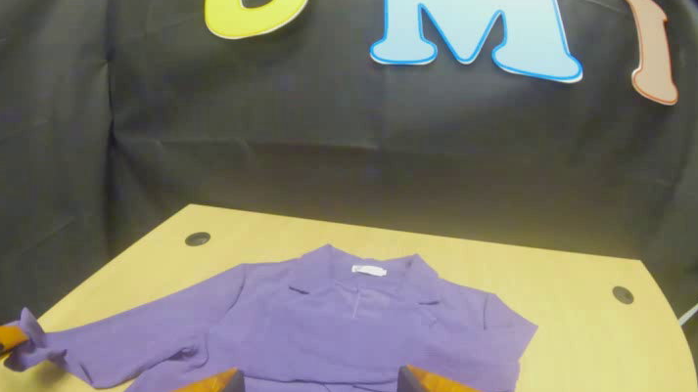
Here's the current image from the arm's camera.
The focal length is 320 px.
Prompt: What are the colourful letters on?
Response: The colourful letters are on the black backdrop.

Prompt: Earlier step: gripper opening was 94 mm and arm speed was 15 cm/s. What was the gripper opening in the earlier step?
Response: The gripper opening was 94 mm.

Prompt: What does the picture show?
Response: A purple long-sleeved garment lies on a light yellow table in front of a black backdrop with colourful letters, with orange-tipped gripper parts at the edges.

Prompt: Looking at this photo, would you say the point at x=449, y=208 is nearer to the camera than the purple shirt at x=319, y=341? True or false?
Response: False

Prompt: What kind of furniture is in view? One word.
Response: Table

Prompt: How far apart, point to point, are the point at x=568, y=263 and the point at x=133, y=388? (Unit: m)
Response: I'd say 0.718 m.

